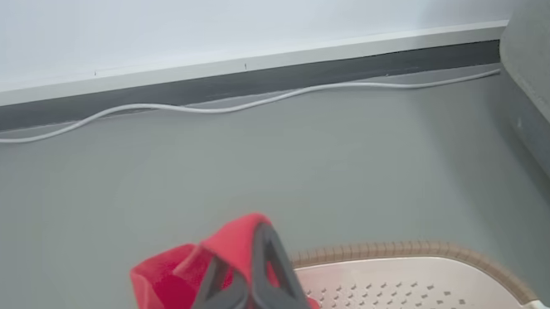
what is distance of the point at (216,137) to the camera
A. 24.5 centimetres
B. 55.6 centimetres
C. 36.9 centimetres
B. 55.6 centimetres
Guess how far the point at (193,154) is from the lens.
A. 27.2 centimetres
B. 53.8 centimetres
B. 53.8 centimetres
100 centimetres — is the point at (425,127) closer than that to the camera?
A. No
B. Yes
B. Yes
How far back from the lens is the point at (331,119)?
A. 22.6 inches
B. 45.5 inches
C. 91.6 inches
A. 22.6 inches
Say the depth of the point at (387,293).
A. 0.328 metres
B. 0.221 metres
A. 0.328 metres
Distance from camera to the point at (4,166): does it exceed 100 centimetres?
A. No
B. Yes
A. No
